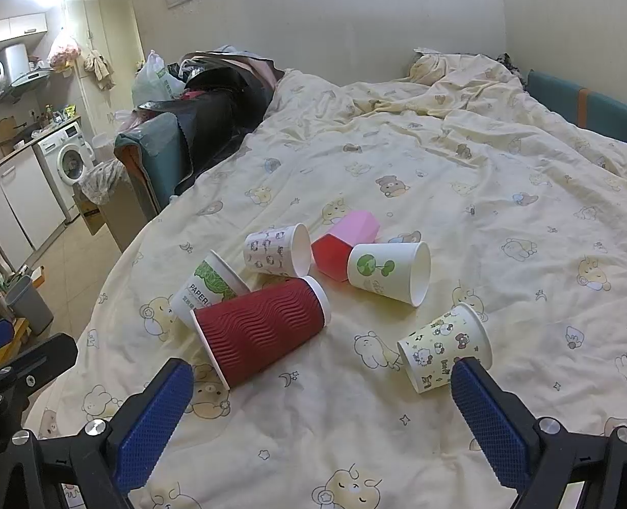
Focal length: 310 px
**Compare point (436, 285) with point (358, 10): which one is closer to the camera?**
point (436, 285)

**If you measured straight from point (367, 256) to point (275, 223) with a ruler, what would you get? Use metres.**
0.224 meters

**Quick one: point (275, 223) or point (561, 129), which is farther out from the camera?**
point (561, 129)

**For my depth test, please say which of point (367, 256) and point (336, 9) is the farther object.**
point (336, 9)

**Tell me how far it is between point (419, 418) and point (436, 285). Use metres.**
0.163 meters

**Give me the depth of point (419, 418). Use metres.**
0.241 meters

